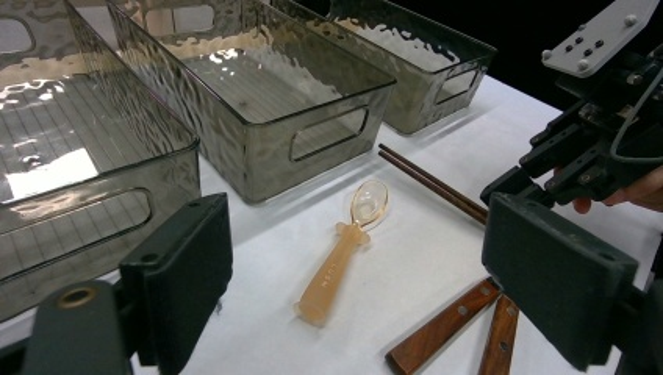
**distance camera the point at <408, 155>**
13.9 inches

**distance camera the point at <480, 94>**
19.5 inches

**distance camera the point at <44, 208>**
6.0 inches

**distance camera the point at <566, 208>**
13.2 inches

